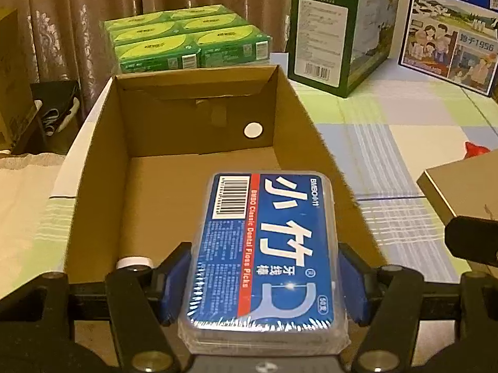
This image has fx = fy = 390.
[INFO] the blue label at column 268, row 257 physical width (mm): 46
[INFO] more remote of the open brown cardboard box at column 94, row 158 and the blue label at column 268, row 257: open brown cardboard box
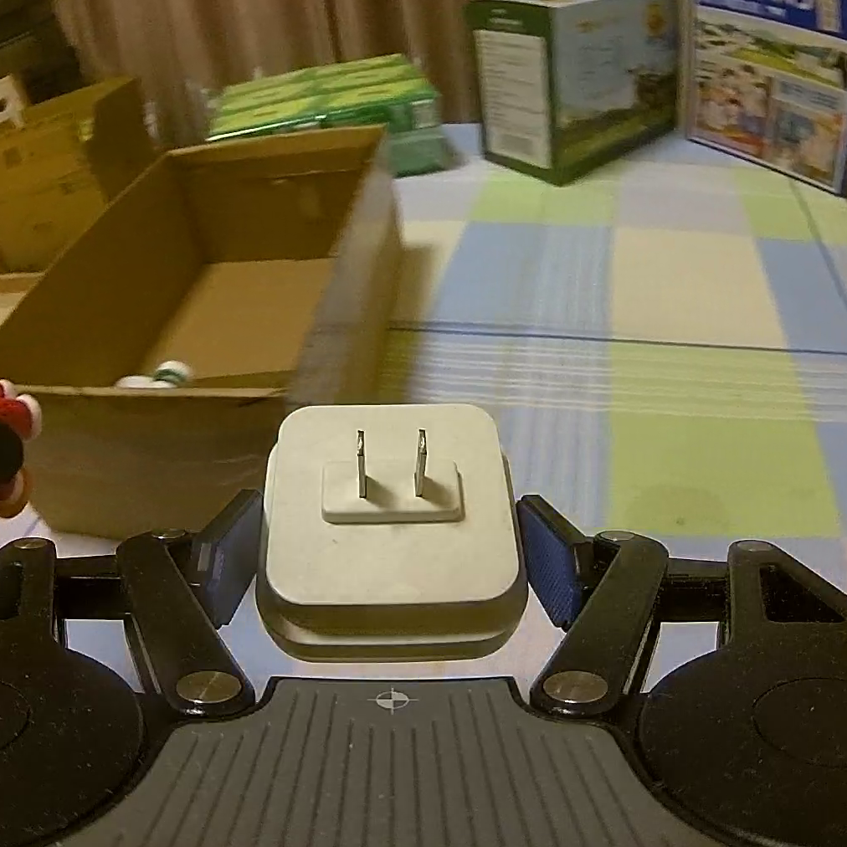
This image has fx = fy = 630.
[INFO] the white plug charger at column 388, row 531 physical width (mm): 50
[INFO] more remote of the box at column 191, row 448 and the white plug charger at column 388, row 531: box
